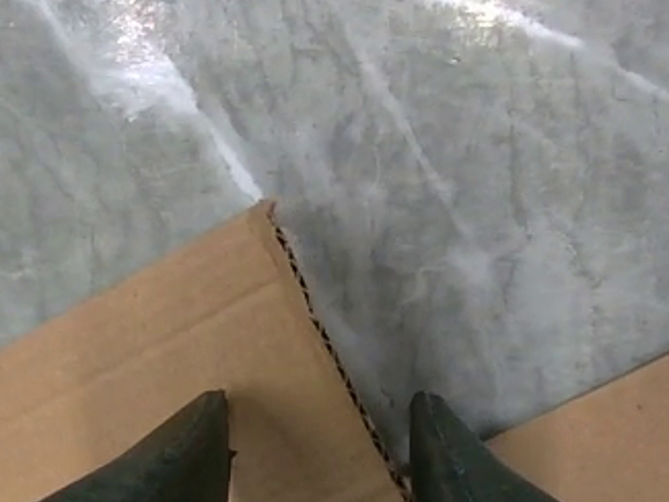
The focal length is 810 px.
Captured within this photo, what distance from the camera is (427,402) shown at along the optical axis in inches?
5.31

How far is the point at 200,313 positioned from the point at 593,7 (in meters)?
0.087

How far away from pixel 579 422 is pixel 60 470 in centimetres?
10.3

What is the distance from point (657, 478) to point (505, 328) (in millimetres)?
42

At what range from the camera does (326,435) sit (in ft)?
0.506

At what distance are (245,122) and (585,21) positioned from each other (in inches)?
2.37

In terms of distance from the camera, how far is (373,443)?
154 mm

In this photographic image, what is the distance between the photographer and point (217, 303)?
152 millimetres

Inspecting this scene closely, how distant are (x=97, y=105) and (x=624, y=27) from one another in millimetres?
92

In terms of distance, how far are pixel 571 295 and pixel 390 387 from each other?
0.037 meters

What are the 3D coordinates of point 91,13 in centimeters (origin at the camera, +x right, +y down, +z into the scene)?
(-4.3, -4.1, 14.5)

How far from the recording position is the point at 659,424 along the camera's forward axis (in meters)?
0.147

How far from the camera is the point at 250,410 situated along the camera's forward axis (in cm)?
15.5

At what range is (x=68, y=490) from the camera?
95 mm

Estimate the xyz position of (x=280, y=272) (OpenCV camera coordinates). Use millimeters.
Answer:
(-10, 4, 150)

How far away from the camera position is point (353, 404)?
0.153m

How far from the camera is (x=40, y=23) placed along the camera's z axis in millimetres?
147

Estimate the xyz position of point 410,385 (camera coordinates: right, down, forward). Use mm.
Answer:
(14, 25, 151)
